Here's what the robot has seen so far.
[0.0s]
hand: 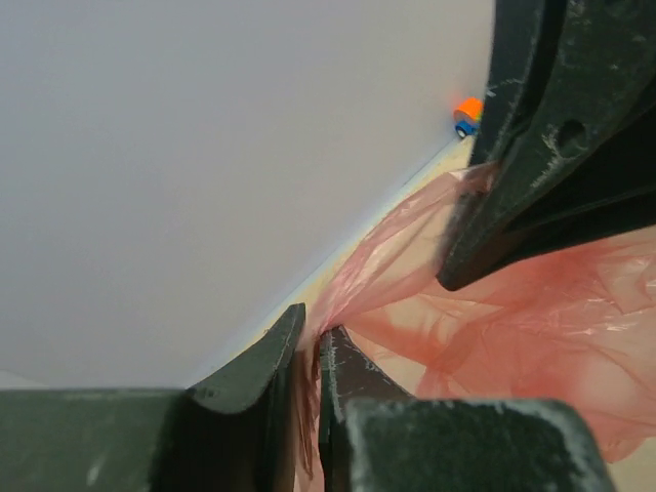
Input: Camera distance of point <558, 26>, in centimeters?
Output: Around 9.0 centimetres
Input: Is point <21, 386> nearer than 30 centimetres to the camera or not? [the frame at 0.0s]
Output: Nope
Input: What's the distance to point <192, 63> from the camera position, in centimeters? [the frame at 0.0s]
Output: Around 49.5 centimetres
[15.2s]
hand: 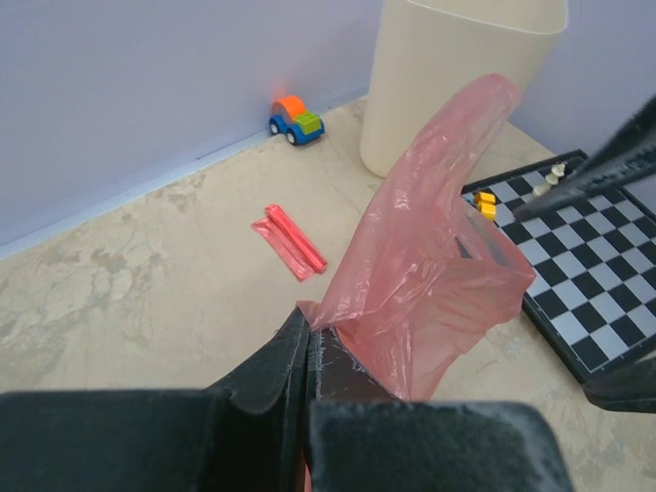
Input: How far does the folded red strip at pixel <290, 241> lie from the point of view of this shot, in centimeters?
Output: Around 54.3 centimetres
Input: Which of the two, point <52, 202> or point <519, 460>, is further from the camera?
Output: Point <52, 202>
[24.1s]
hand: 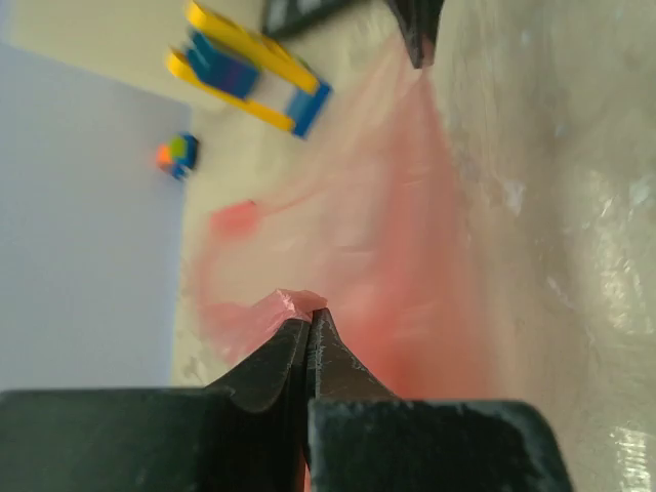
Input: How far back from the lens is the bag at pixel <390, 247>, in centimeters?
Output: Around 33.1 centimetres
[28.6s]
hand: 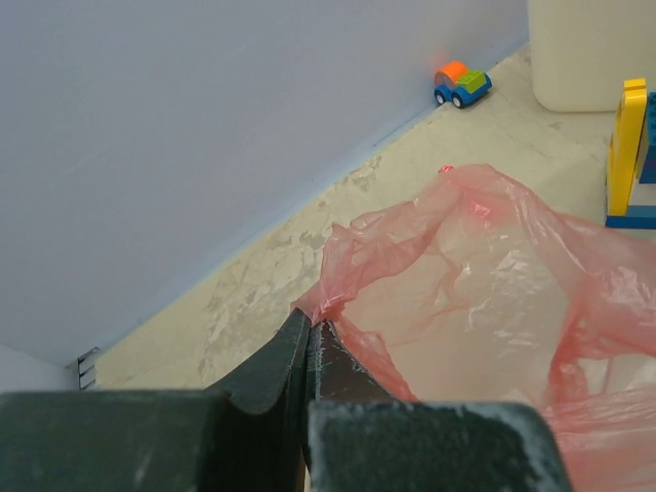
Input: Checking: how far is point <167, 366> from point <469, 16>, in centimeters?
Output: Around 71.7 centimetres
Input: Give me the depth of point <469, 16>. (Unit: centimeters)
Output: Around 64.2 centimetres
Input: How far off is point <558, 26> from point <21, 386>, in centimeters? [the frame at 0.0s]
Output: Around 75.3 centimetres
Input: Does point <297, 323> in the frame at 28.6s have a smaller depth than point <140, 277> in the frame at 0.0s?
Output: Yep
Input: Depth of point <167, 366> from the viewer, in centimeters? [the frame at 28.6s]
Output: Around 57.5 centimetres
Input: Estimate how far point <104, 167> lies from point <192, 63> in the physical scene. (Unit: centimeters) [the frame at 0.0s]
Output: Around 17.3 centimetres
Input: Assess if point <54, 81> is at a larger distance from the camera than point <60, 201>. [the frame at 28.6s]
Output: Nope
